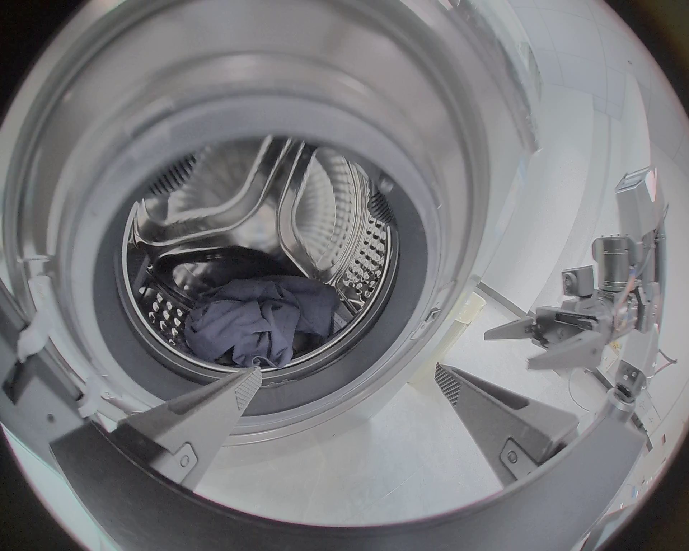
Estimate how far from the lens the surface at [195, 217] is. (in millimetres) Reply in plain English.
The z-distance from the camera to the surface at [195, 217] is 268 millimetres.
Is it the surface at [337, 353] or the surface at [381, 136] that's farther from the camera? Reply in plain English.
Looking at the surface at [337, 353] and the surface at [381, 136], the one further back is the surface at [337, 353].
Quick one: depth of the surface at [442, 248], in millimetres? Reply in plain English.
The z-distance from the camera to the surface at [442, 248] is 160 millimetres.
Looking at this photo, is the dark clothes at [251, 323] or the surface at [284, 257] farther from where the picture was taken? Reply in plain English.
From the camera's viewpoint, the farther of the dark clothes at [251, 323] and the surface at [284, 257] is the surface at [284, 257].
How far is the surface at [327, 358] from me, looking through this camera, in millimetres? Reply in plain English.
In camera coordinates, the surface at [327, 358] has a depth of 277 millimetres.
Distance of the dark clothes at [251, 323] relative to the surface at [195, 217], in millimetres? Reply in plain English.
The surface at [195, 217] and the dark clothes at [251, 323] sit about 214 millimetres from each other.
How far back from the lens is the surface at [352, 359], in millimetres? Reply in plain English.
From the lens, the surface at [352, 359] is about 266 millimetres away.
